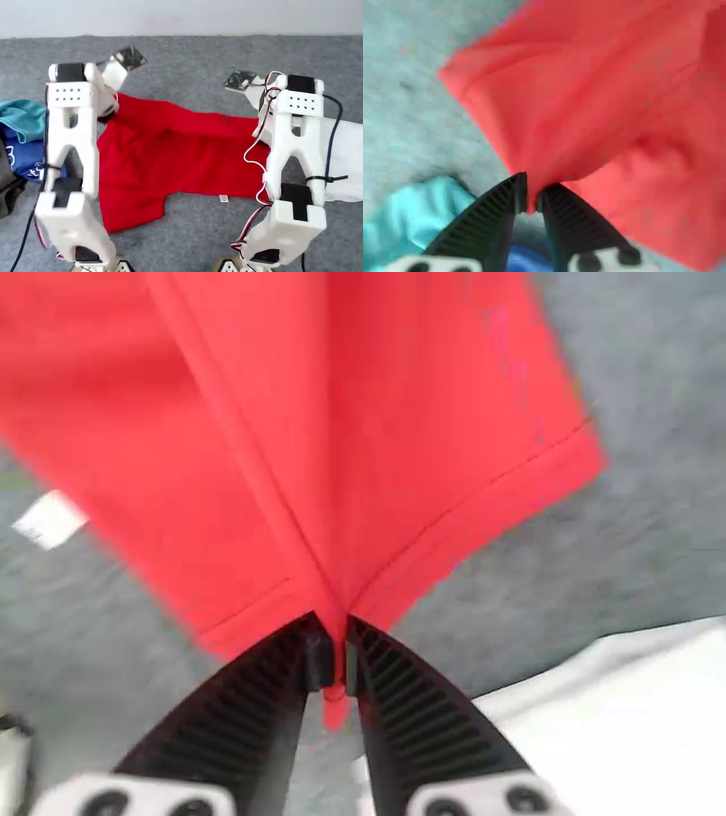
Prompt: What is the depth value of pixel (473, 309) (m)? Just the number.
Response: 0.156

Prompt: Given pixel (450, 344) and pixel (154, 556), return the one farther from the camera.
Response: pixel (154, 556)

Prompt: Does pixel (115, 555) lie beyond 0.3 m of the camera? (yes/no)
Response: no

